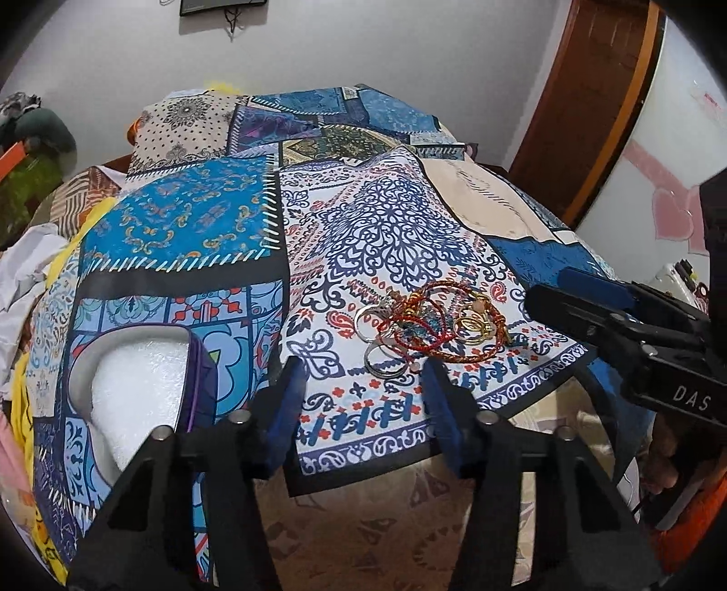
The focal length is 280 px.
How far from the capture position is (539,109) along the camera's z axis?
1430 millimetres

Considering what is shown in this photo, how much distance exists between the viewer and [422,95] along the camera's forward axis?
133.2 cm

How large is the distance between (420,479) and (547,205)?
6.872 feet

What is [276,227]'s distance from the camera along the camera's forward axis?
0.243m

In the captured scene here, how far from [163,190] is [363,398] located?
306 millimetres

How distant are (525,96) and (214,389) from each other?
2.381 m

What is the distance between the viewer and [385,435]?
0.101 metres

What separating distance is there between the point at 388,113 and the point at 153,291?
69.0 centimetres

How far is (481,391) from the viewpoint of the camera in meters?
0.118

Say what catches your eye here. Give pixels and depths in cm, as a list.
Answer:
- bedspread (382,237): 18.7 cm
- bed (191,218): 22.8 cm

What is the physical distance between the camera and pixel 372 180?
0.252 m

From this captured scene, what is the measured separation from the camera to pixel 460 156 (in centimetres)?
55.2

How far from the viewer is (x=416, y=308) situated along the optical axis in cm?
15.9

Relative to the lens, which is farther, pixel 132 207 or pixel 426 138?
pixel 426 138

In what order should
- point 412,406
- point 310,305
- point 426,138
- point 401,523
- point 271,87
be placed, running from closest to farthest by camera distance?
point 401,523, point 412,406, point 310,305, point 426,138, point 271,87

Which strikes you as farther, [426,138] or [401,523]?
[426,138]

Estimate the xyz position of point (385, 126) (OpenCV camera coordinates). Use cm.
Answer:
(5.3, -40.9, 59.8)

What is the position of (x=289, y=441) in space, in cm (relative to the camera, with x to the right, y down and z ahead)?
(-2.6, 5.2, 8.5)
